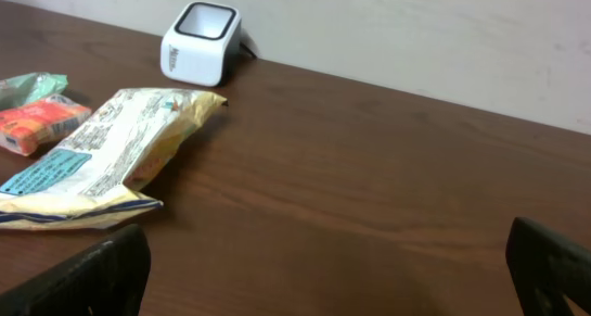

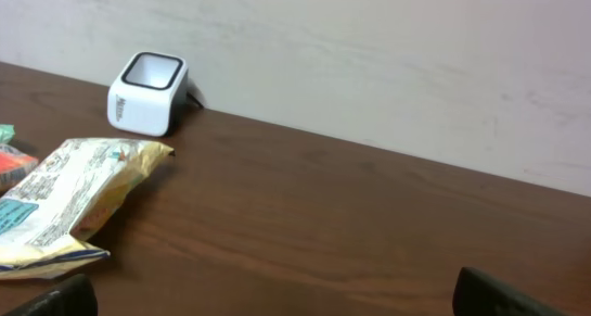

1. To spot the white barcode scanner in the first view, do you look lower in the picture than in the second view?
no
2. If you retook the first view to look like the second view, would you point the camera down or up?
up
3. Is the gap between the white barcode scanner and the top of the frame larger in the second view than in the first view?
yes
